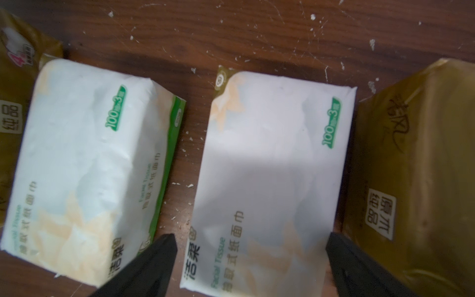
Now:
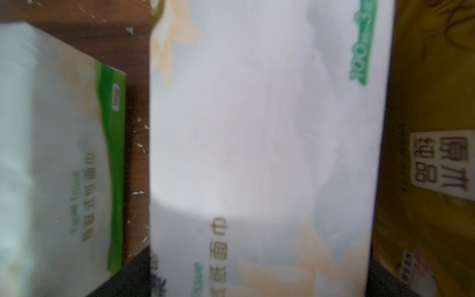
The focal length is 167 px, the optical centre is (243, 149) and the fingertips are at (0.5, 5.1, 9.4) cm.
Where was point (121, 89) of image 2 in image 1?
[181, 112]
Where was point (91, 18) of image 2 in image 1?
[169, 57]
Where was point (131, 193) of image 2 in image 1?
[171, 182]
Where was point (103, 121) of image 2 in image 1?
[168, 133]
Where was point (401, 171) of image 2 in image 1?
[361, 212]
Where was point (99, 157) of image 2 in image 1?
[161, 156]
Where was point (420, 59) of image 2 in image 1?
[380, 143]
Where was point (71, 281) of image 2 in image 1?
[132, 232]
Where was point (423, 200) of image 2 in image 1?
[369, 234]
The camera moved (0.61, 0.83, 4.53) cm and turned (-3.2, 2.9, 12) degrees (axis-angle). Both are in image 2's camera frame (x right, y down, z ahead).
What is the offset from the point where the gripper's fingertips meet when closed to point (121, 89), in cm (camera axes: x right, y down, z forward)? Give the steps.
Same point in image 1: (181, 112)
Lens distortion: small
Without the rotation = (181, 112) rotated by (3.2, -2.9, -12) degrees = (163, 116)
Disparity in x = 163 - 121 = 42 px
Pixels from centre = 163 - 243 = -80 px
Depth = (focal length × move right - pixels from centre × move ahead) / disparity = (167 × 0.61 - (-80) × 4.53) / 42 = (101.87 - (-362.4)) / 42 = 464.27 / 42 = 11.1 cm
Right of the camera ≈ -8.2 cm
Down from the camera ≈ -3.7 cm
From the fingertips = (right, down, depth) - fingertips = (-8.2, -3.7, 11.1) - (0.5, 5.1, 9.4) = (-8.7, -8.8, 1.7) cm
Would closing now pinch that exact spot? no
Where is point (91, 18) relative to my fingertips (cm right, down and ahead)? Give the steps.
Same point in image 1: (169, 57)
Lens distortion: small
Without the rotation = (169, 57) rotated by (3.2, -2.9, -12) degrees = (136, 61)
Disparity in x = 136 - 91 = 45 px
Pixels from centre = 136 - 243 = -107 px
Depth = (focal length × move right - pixels from centre × move ahead) / disparity = (167 × 0.61 - (-107) × 4.53) / 45 = (101.87 - (-484.71)) / 45 = 586.58 / 45 = 13.0 cm
Right of the camera ≈ -11.9 cm
Down from the camera ≈ -9.5 cm
From the fingertips = (right, down, depth) - fingertips = (-11.9, -9.5, 13.0) - (0.5, 5.1, 9.4) = (-12.4, -14.6, 3.6) cm
Would closing now pinch that exact spot? no
